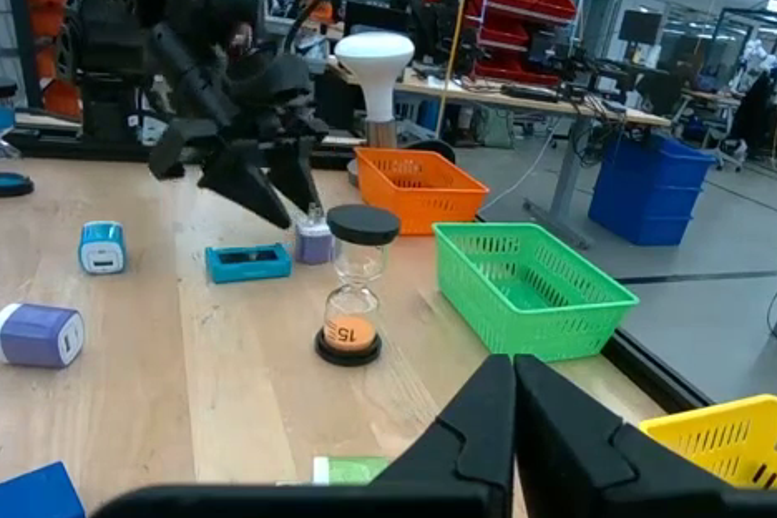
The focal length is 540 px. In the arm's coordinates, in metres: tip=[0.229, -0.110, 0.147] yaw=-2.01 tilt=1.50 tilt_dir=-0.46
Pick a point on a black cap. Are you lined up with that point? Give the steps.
Black cap: pixel (364, 224)
Going straight down, the gripper lands: below the picture
Gap right in the picture ≈ -0.059 m
Gap up in the picture ≈ 0.230 m
Picture right, in the arm's axes = (cos(yaw), sin(yaw)) = (cos(-2.01), sin(-2.01)) = (-0.425, -0.905)
Picture up, in the arm's axes = (-sin(yaw), cos(yaw)) = (0.905, -0.425)
Move = gap right × picture right + gap up × picture up = -0.059 × (-0.425, -0.905) + 0.230 × (0.905, -0.425) = (0.233, -0.044) m
Goal = tip + move = (0.229, -0.110) + (0.233, -0.044) = (0.462, -0.154) m
Length of the move = √(0.233² + (-0.044)²) = 0.237 m
Lined up (within 0.02 m)? 0.237 ≥ 0.02, so no
